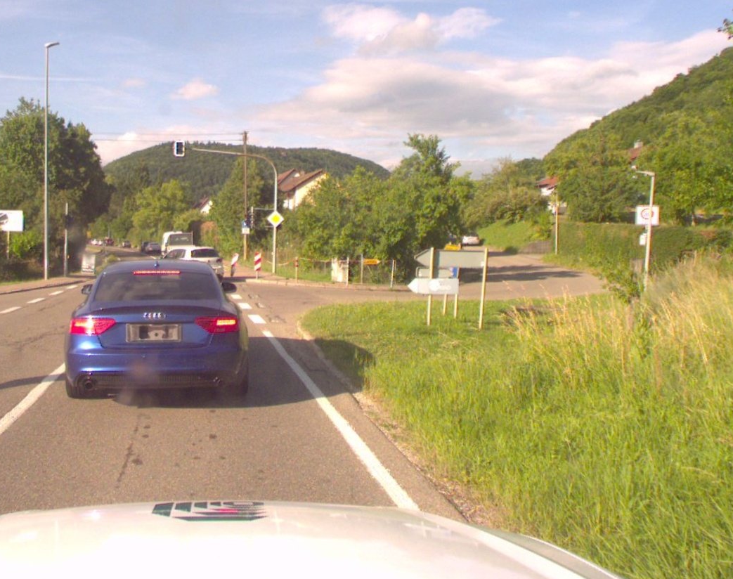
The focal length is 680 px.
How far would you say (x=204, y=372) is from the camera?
19.6ft

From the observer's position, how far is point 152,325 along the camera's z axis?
5986 millimetres

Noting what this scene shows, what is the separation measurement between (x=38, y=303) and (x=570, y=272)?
98.9 feet

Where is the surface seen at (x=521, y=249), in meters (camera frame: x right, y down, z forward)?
(11.80, -3.41, 60.74)

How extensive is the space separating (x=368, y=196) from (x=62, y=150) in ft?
152

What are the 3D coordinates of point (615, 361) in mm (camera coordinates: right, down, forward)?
(2238, 652, 7356)

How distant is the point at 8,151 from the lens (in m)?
62.2

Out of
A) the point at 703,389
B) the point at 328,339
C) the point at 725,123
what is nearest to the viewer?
the point at 703,389

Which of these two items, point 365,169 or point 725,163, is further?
point 365,169

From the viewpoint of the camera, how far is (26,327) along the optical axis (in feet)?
40.7

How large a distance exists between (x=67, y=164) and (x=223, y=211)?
72.7ft

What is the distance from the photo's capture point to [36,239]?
37379mm

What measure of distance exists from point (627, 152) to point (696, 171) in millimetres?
58911

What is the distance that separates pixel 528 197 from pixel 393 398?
69964mm

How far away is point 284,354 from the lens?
377 inches

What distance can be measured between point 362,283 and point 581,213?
26.4 meters

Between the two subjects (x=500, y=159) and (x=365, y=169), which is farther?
(x=500, y=159)

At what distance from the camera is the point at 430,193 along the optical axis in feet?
96.9

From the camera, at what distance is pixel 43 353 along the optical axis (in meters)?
9.17

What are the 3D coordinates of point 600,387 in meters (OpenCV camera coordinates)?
(2.07, 0.88, 7.24)

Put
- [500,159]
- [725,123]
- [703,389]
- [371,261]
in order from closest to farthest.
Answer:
[703,389] < [725,123] < [371,261] < [500,159]

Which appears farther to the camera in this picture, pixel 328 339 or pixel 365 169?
pixel 365 169

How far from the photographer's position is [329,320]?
491 inches
